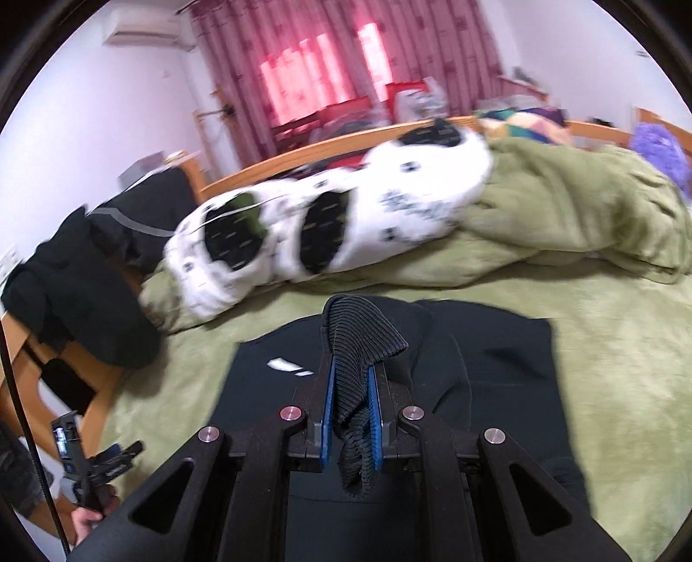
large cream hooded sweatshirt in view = no
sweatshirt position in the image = (476, 376)
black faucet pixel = black faucet not visible
